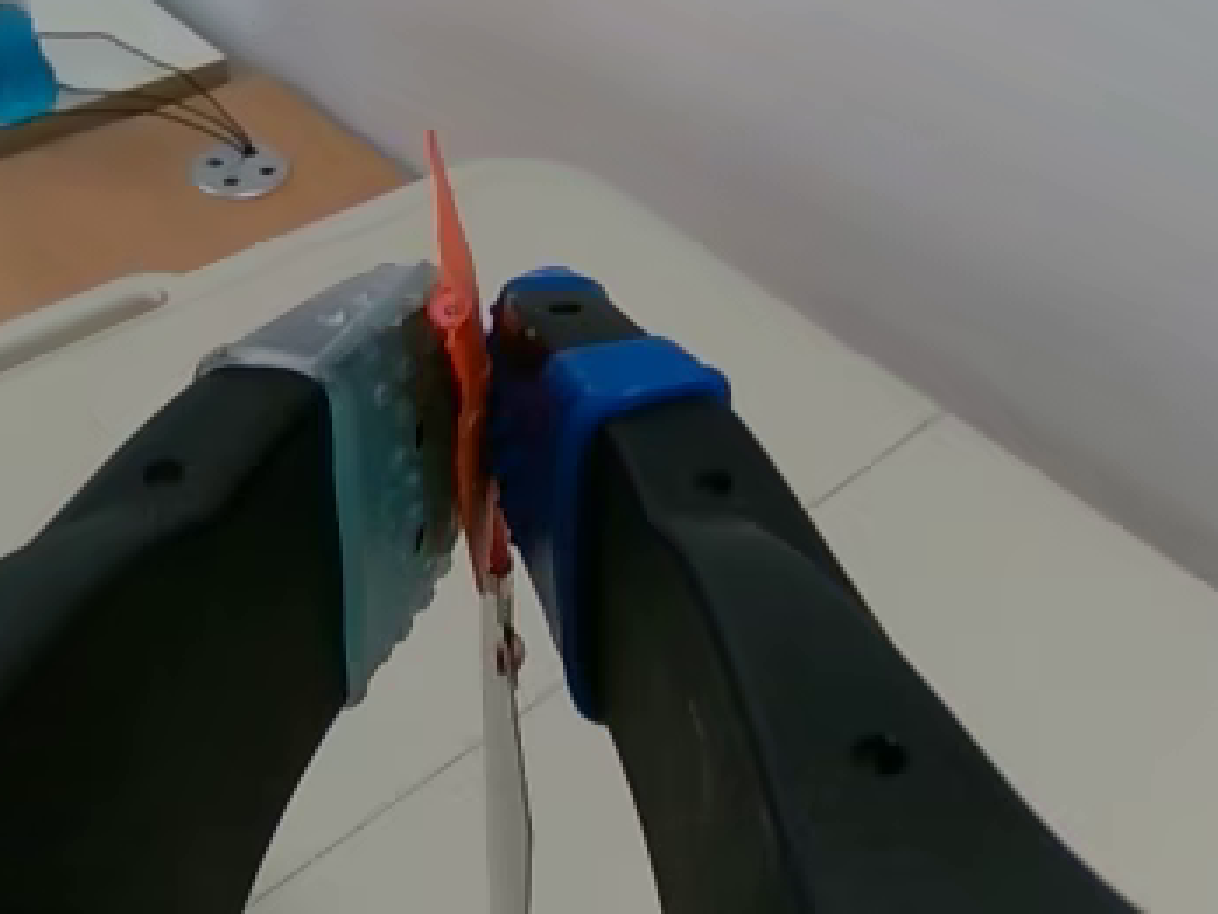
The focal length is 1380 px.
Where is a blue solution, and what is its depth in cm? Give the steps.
Location: (5, 78)
Endpoints: (12, 5), (12, 120)
Size in the image = 120 − 5 = 115 px
Real size ≈ 8.9 cm
Depth = focal length × real size / size in the image = 1380 × 8.9 / 115 = 106.8 cm
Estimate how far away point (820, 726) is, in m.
0.067
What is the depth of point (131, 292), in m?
0.610
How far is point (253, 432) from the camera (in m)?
0.094
